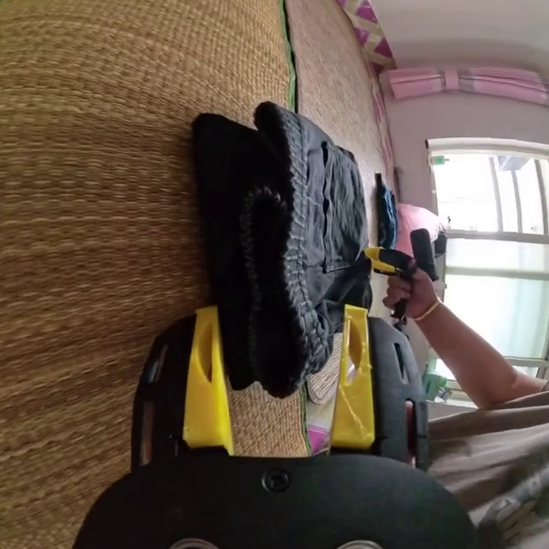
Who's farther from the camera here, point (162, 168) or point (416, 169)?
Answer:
Point (416, 169) is further away.
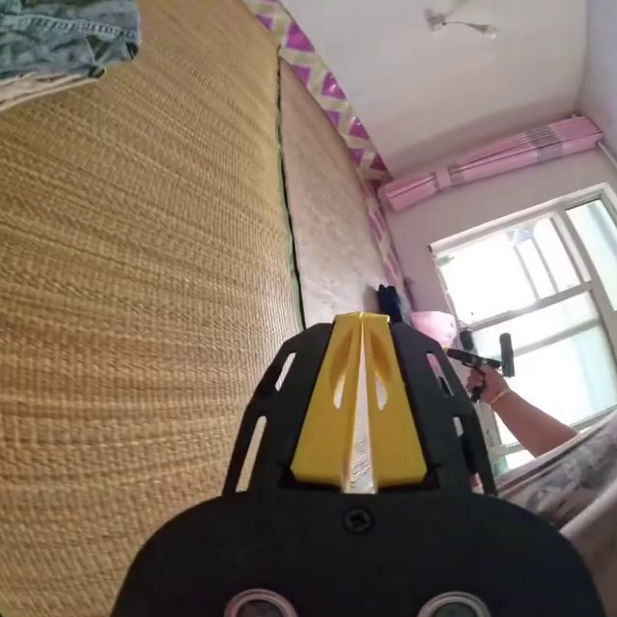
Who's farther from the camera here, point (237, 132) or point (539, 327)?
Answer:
Point (539, 327) is further away.
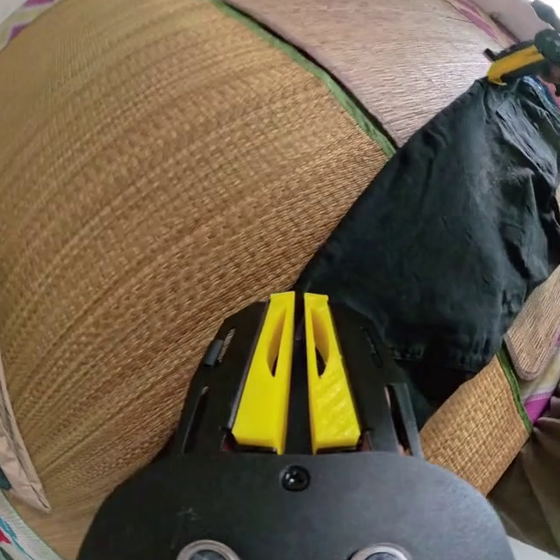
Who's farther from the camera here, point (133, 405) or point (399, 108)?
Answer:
Point (399, 108) is further away.
